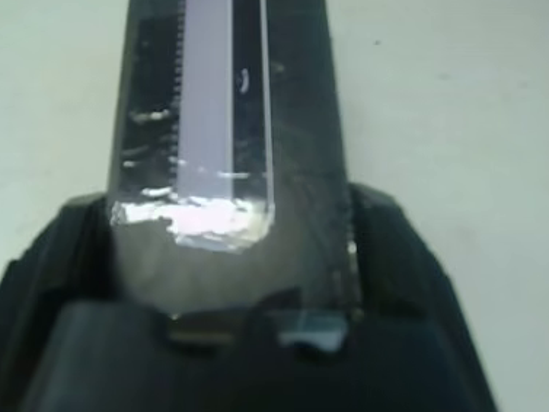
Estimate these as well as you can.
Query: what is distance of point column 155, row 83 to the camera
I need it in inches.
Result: Roughly 4.3 inches
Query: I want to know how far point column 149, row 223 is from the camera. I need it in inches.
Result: Roughly 3.6 inches
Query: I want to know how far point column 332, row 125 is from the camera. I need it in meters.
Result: Roughly 0.102 meters
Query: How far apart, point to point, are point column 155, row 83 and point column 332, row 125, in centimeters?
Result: Roughly 4.6 centimeters
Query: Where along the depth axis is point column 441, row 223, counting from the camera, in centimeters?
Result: Roughly 15.1 centimeters
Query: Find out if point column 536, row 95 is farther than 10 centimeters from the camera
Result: Yes
